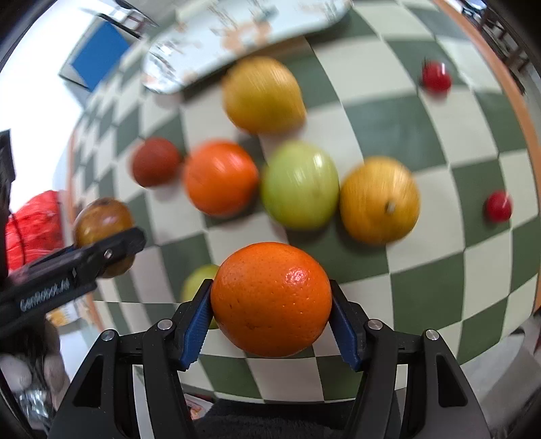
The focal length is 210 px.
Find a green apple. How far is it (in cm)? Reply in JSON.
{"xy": [299, 180], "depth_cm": 12.0}
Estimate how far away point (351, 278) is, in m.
0.157
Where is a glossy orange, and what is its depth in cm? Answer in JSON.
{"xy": [271, 291], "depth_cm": 8.3}
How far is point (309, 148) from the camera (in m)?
0.126
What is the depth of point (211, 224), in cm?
19.5
